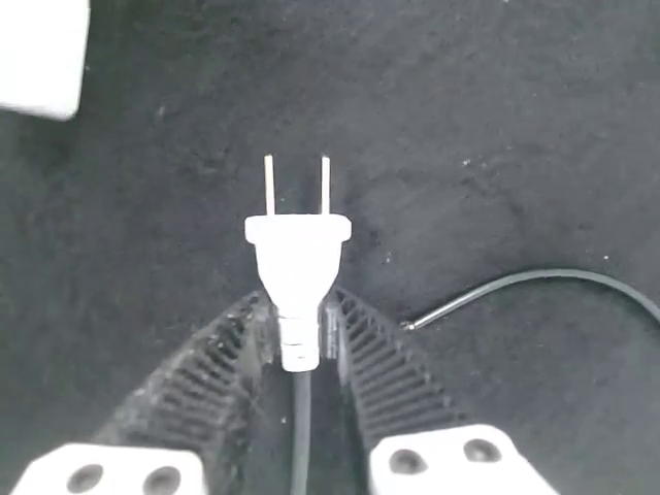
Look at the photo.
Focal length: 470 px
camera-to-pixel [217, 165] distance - 12.6 cm.
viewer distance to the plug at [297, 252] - 11.1 cm.
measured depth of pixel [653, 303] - 15.2 cm.
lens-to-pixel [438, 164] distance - 13.5 cm.
